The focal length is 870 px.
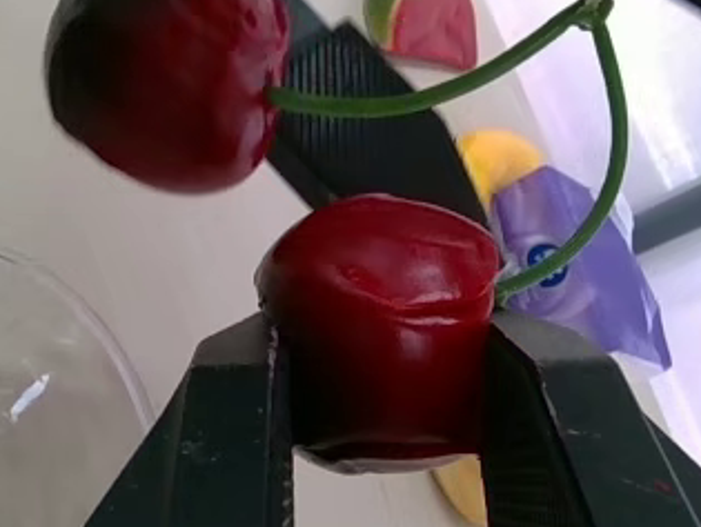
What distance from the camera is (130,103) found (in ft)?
0.331

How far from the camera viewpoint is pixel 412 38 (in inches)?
21.96

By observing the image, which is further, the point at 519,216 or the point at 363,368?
the point at 519,216

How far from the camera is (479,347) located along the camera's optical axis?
0.293 ft

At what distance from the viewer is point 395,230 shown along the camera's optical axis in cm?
8.9

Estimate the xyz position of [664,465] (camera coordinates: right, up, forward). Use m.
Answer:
(0.023, -0.015, 0.066)

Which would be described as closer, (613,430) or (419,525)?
(613,430)

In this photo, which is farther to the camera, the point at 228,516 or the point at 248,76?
the point at 248,76

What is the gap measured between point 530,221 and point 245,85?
1.399 ft

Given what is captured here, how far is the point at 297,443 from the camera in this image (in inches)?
3.57

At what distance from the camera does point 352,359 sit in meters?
0.085

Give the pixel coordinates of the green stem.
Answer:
[443, 87]

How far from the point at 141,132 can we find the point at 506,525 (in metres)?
0.059

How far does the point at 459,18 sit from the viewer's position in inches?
24.40

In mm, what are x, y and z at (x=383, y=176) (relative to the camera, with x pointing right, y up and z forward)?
(5, 13, 133)

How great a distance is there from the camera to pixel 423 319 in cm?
8.5

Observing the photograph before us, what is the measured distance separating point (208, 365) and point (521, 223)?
0.448 m

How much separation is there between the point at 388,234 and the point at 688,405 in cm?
80.9
